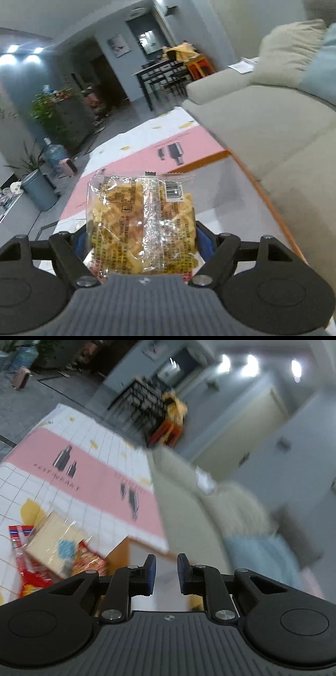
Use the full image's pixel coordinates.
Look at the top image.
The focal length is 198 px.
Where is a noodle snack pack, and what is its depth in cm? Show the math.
Position in the image: (140, 221)
Opposite edges: (86, 223), (195, 223)
Span in pixels = 195 − 86 = 109 px
Actual span ≈ 6.5 cm
Distance = focal length × actual span ÷ span in pixels = 198 × 6.5 ÷ 109 = 11.8 cm
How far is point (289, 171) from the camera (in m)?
0.331
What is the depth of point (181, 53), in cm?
262.4
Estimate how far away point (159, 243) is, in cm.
10.6
